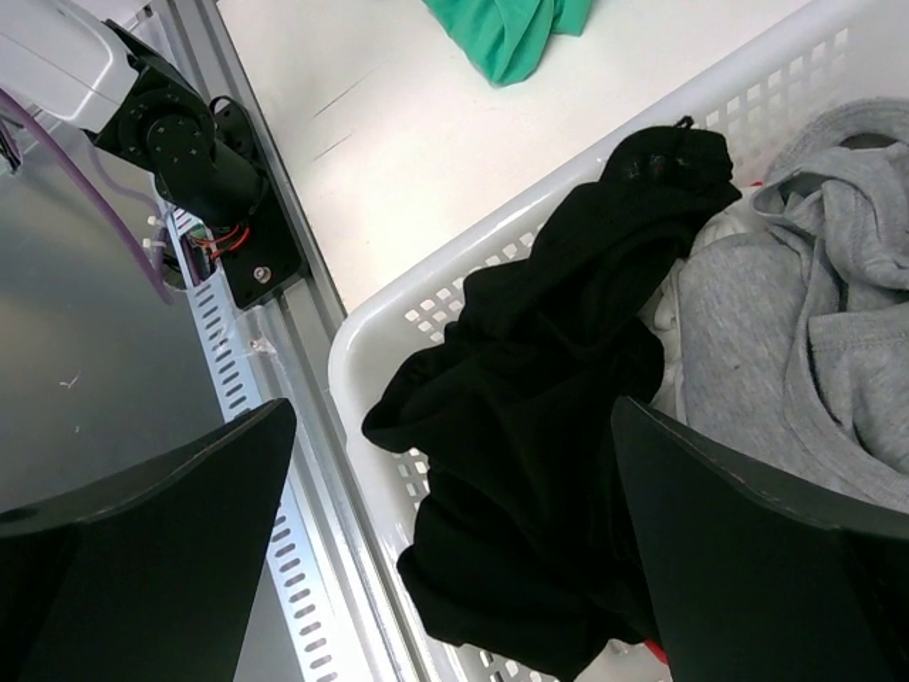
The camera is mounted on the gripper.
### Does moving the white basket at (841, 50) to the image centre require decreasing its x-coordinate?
yes

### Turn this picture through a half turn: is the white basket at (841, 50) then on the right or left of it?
left

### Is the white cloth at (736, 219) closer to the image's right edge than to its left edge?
yes

